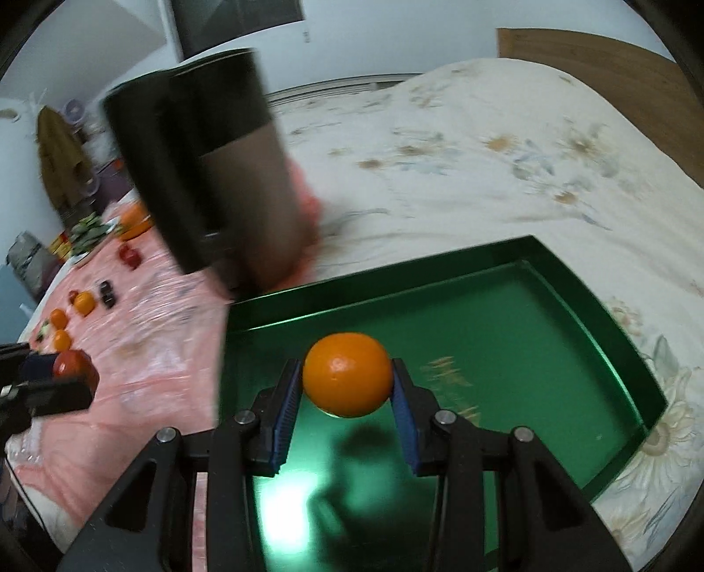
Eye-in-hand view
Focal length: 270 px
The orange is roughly 0.037 metres across.
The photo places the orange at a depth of 0.096 metres.
